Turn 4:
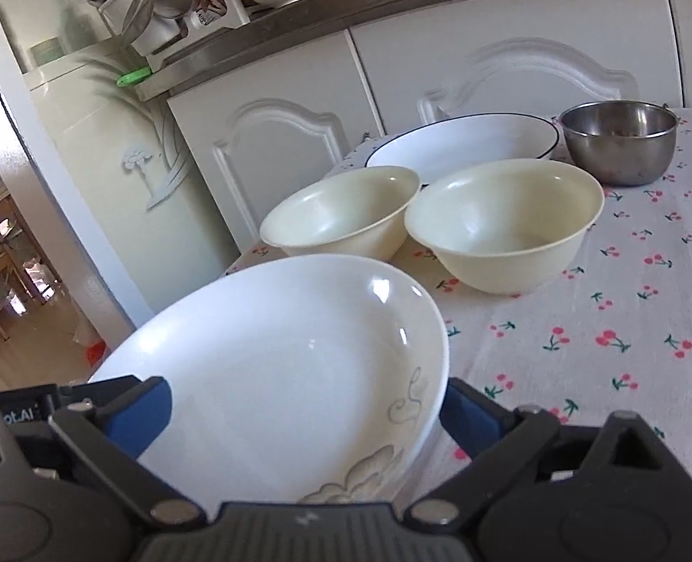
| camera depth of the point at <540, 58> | 16 inches |
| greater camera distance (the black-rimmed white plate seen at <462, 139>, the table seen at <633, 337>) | the black-rimmed white plate |
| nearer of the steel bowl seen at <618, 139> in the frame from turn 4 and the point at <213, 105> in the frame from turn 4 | the steel bowl seen at <618, 139> in the frame from turn 4 |
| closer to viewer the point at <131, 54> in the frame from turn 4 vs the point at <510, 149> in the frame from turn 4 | the point at <510, 149> in the frame from turn 4 |
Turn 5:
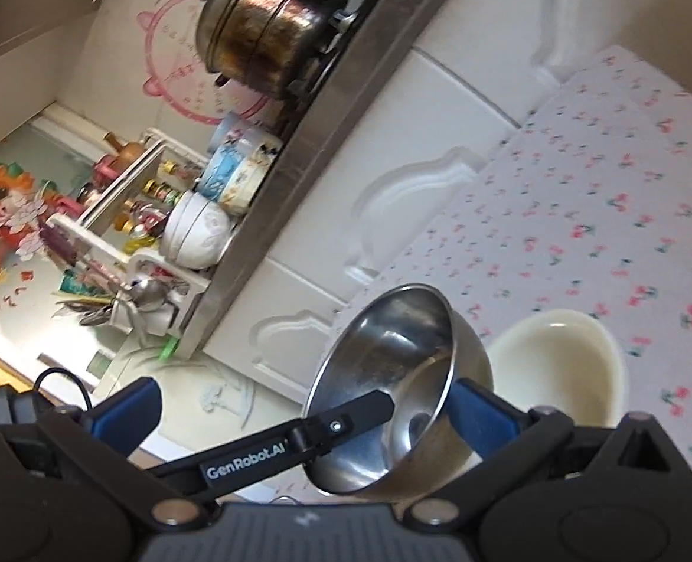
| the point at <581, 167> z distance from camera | 12 inches |
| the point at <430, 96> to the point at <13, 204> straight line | 41 inches |
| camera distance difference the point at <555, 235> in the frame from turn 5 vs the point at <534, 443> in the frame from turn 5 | 9 inches |
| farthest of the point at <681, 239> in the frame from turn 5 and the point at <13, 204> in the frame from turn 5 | the point at <13, 204> in the frame from turn 5 |
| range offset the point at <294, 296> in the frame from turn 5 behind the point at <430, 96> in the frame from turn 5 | 11 inches |
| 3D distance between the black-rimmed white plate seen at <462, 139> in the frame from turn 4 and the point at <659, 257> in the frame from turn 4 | 9 inches |
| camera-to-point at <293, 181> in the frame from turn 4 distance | 26 inches |
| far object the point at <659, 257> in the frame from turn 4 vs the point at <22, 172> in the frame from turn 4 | the point at <22, 172> in the frame from turn 4 |
